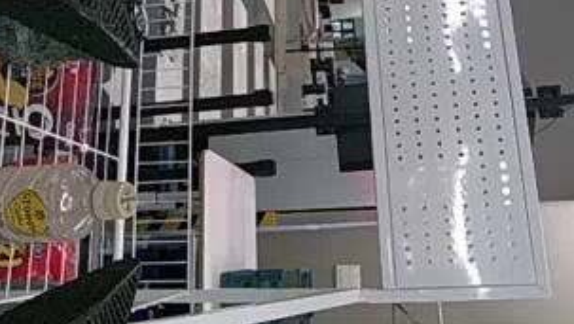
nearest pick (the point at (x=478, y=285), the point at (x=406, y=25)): The point at (x=478, y=285).
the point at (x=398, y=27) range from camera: 54.1 centimeters.
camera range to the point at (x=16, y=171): 31.8 centimeters.
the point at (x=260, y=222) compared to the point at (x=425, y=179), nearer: The point at (x=425, y=179).
